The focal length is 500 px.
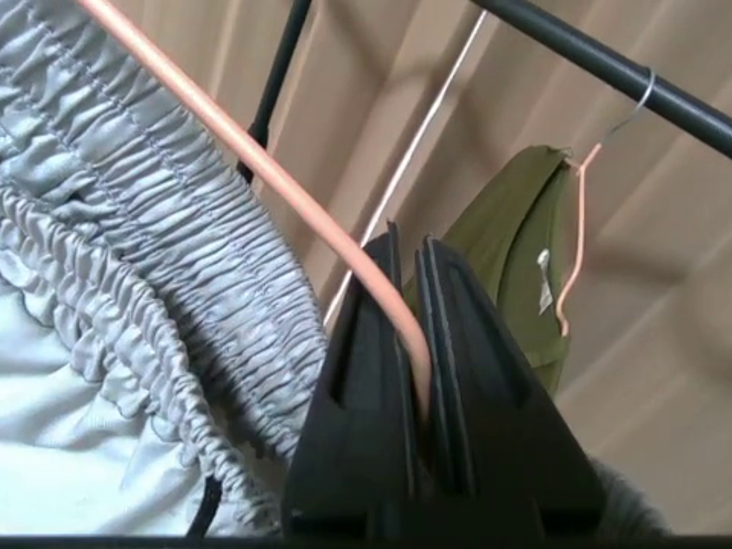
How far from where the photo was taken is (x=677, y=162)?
449 mm

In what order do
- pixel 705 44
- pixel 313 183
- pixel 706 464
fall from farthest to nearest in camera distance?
pixel 313 183 > pixel 706 464 > pixel 705 44

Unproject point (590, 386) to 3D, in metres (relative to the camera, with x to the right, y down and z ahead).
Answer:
(0.276, 0.137, 0.596)

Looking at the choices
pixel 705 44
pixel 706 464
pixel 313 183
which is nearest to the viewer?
pixel 705 44

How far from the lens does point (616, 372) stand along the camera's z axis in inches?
22.48

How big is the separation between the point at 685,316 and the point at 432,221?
1.095ft

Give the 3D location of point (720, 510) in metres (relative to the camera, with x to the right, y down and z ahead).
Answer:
(0.430, 0.285, 0.581)

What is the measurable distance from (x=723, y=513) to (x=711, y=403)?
0.168 metres

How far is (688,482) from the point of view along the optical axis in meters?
0.588

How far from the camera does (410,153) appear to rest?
0.665 m

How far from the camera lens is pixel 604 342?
1.846ft

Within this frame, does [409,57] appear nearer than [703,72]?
No

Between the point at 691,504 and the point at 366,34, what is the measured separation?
710 mm

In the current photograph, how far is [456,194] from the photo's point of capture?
65.6cm

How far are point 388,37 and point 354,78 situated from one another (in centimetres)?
7.2

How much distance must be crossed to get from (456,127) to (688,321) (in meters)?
0.339

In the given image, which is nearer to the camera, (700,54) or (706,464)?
(700,54)

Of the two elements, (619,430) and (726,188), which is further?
(619,430)

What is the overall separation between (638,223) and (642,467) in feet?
1.068

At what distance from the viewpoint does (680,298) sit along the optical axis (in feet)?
1.630

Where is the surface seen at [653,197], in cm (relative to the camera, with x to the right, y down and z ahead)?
(28.0, -7.5, 47.2)

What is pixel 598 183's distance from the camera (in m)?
0.496

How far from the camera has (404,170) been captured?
0.681 meters
